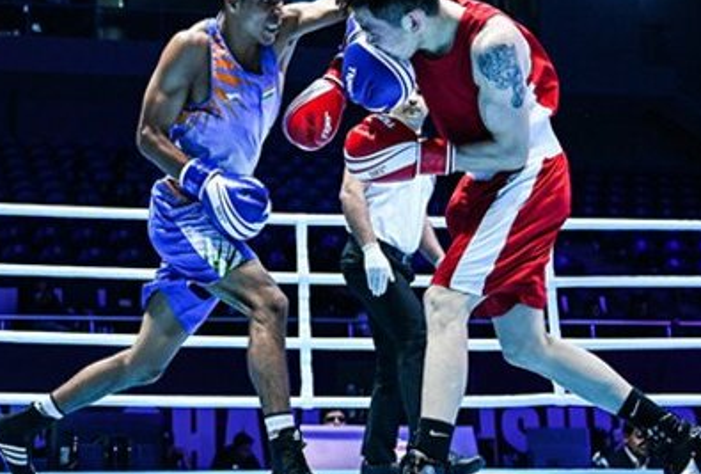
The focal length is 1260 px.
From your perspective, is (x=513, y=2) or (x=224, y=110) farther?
(x=513, y=2)

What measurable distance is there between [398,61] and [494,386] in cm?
560

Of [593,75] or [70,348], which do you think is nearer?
[70,348]

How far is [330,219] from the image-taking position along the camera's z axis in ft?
13.2

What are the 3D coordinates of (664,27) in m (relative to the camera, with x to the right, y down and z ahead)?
(3.57, -2.38, 14.38)

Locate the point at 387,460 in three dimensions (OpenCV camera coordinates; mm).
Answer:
(97, 587, 3319)

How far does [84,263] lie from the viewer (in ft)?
29.9

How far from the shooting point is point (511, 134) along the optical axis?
235 cm

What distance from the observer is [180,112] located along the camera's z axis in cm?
266

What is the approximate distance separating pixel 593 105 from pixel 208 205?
39.1 feet

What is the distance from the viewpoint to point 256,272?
104 inches

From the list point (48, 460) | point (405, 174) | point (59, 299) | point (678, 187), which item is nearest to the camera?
point (405, 174)

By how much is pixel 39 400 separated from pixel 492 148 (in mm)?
1250

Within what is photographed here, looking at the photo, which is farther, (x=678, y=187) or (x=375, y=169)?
(x=678, y=187)

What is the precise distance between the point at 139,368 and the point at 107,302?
6.13 meters

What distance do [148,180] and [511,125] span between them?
9.11 metres

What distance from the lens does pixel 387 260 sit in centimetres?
335

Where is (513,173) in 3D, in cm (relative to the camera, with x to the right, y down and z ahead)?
(32, -13, 248)

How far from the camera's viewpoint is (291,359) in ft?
24.1

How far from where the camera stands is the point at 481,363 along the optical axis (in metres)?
7.84

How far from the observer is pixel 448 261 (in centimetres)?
245

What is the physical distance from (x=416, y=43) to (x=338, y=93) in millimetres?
348

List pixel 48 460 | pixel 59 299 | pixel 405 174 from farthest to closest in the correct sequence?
pixel 59 299 > pixel 48 460 > pixel 405 174
